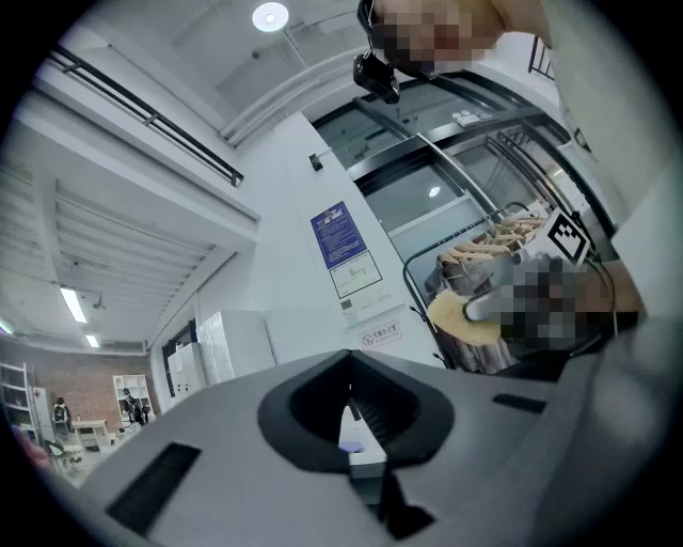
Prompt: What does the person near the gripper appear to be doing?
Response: They seem to be handling a yellow, sponge-like item with a hand-held tool.

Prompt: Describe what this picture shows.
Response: A fisheye view from a grey and black gripper shows a person leaning in on the right, a rack of clothes on wooden hangers, a poster on a white wall and a workspace in the background.

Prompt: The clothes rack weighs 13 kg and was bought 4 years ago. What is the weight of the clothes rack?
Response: 13 kg

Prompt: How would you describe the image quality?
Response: Wide fisheye view with dark corners and some pixelated areas

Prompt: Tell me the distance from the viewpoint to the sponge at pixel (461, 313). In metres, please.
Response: It's about 0.17 m away.

